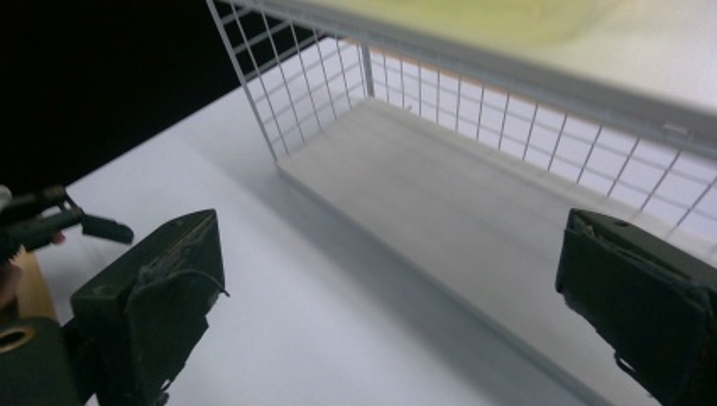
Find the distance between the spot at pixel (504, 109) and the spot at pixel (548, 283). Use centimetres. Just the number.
22.9

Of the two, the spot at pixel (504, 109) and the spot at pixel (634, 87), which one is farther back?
spot at pixel (504, 109)

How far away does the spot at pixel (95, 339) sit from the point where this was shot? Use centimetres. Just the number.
5.9

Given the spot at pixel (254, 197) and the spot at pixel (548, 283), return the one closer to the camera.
spot at pixel (548, 283)

